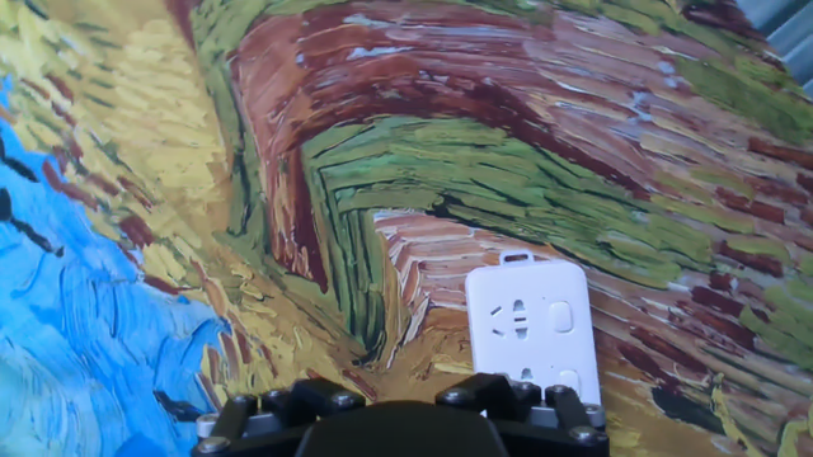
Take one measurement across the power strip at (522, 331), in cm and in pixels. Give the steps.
Actual size ≈ 7.3 cm
Opposite edges: (472, 337), (591, 324)
Size in the image = √((591 − 472)² + (337 − 324)²) = 120 px
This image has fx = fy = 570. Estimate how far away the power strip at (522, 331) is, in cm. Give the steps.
Depth = focal length × actual size / size in the image = 570 × 7.3 / 120 = 34.7 cm
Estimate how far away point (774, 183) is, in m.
0.38
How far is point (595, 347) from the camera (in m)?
0.38
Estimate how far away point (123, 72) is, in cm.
38.6
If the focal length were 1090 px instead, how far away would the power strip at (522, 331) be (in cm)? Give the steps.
Depth = focal length × actual size / size in the image = 1090 × 7.3 / 120 = 66.3 cm
